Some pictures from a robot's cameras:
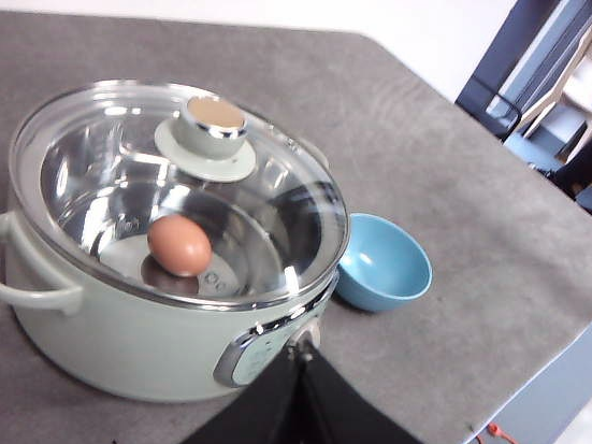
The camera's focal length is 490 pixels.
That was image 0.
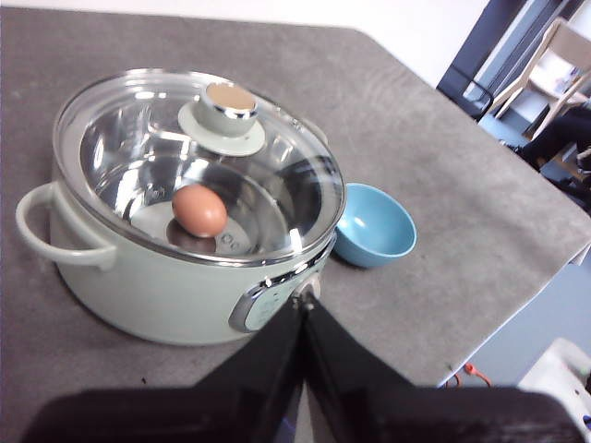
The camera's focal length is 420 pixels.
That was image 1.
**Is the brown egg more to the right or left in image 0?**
left

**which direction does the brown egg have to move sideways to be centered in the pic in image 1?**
right

